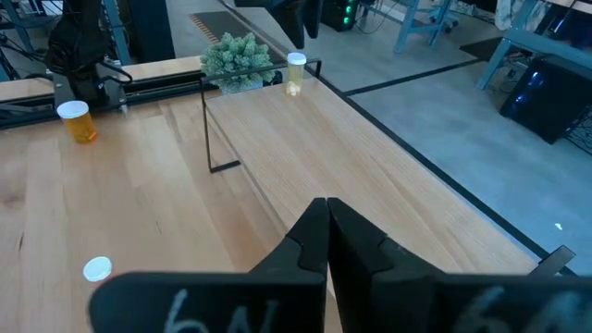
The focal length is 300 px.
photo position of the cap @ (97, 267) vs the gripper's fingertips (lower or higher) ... lower
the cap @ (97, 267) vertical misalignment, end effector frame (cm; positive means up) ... -16.8
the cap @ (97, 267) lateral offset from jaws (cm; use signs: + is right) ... -23.3
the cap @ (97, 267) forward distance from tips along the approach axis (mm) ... 173
